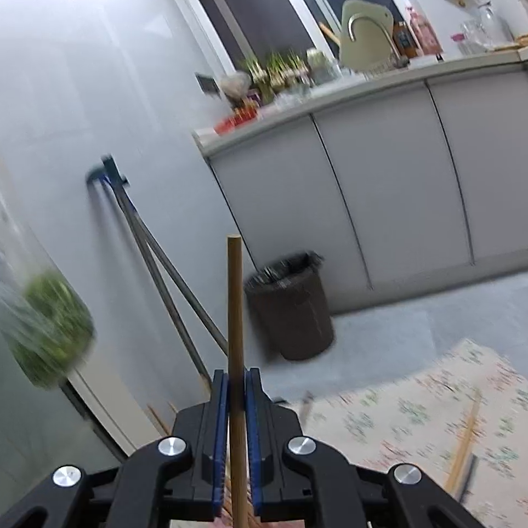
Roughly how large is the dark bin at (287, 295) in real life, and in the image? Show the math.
True size ≈ 35.9 cm
Edge pixels: (278, 259), (311, 357)
Apparent size = sqrt((311 - 278)^2 + (357 - 259)^2) = 103 px
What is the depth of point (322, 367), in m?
1.050
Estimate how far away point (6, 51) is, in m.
0.448
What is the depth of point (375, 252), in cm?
110.2
